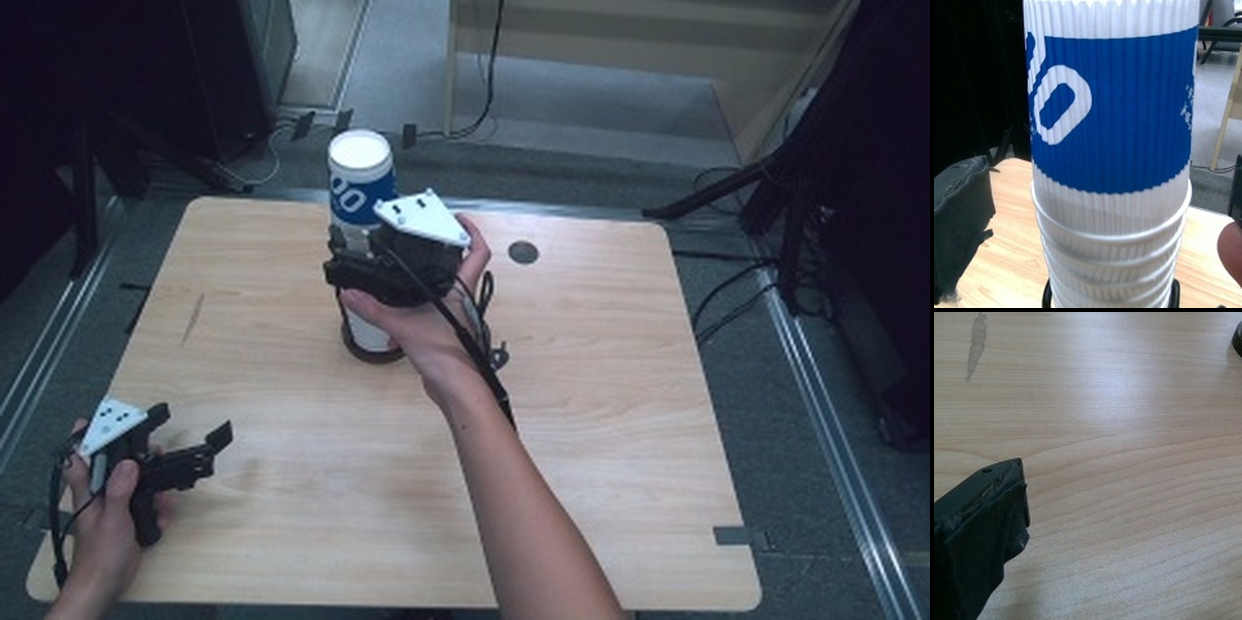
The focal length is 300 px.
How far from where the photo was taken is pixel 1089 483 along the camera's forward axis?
0.476 feet

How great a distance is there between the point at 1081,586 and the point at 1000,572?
0.138 feet

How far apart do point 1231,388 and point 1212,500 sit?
0.372 ft

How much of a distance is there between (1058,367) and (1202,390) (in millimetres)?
102

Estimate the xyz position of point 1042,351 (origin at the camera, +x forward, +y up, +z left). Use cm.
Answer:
(22.0, 8.1, 3.1)

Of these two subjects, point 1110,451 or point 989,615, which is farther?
point 1110,451

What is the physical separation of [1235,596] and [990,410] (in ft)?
0.499

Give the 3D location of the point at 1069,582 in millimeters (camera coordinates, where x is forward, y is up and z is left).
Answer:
(114, -43, 6)

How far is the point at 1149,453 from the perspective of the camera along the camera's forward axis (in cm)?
16.1

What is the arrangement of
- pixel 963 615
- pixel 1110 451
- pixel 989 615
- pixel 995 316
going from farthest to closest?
pixel 995 316, pixel 1110 451, pixel 989 615, pixel 963 615

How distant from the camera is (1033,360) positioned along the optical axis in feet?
0.691

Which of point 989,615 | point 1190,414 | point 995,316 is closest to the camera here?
point 989,615

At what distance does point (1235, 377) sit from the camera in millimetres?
222

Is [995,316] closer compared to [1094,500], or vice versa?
[1094,500]

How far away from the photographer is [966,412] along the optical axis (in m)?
0.172

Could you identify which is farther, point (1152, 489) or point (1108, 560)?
point (1152, 489)

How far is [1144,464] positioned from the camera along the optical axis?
15.5 cm

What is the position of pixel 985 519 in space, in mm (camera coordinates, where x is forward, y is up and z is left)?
(73, -12, 23)

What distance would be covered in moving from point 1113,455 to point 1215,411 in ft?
0.278

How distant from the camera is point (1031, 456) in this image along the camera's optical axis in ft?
0.505

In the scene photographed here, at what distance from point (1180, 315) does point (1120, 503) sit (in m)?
0.242

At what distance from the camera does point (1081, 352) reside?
223 mm

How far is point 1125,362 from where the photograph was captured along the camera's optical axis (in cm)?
22.1
